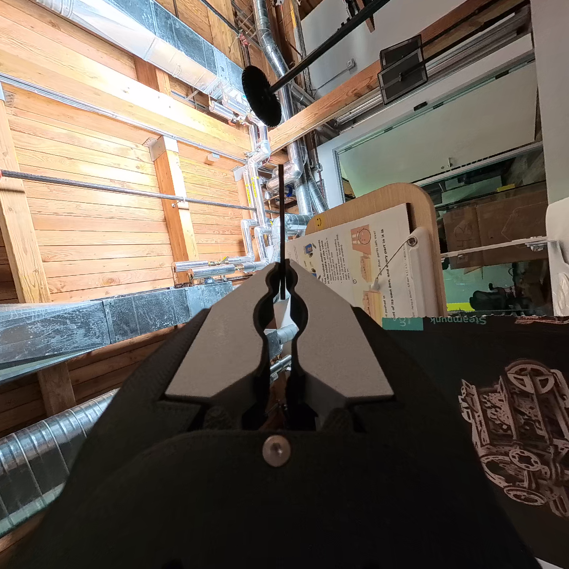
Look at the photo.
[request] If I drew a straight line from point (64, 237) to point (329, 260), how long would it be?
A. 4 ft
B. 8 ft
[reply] B
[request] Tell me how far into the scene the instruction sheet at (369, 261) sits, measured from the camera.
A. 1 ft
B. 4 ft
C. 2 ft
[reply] A
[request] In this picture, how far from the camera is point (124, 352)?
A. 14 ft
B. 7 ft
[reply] B
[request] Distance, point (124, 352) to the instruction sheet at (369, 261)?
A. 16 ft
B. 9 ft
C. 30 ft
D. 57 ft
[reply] B
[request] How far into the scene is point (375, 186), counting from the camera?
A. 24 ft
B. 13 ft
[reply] B
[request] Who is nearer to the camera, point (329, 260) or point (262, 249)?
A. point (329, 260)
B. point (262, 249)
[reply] A
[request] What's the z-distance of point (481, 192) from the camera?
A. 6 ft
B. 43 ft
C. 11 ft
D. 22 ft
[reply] C
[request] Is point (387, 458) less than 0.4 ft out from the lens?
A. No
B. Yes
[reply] B
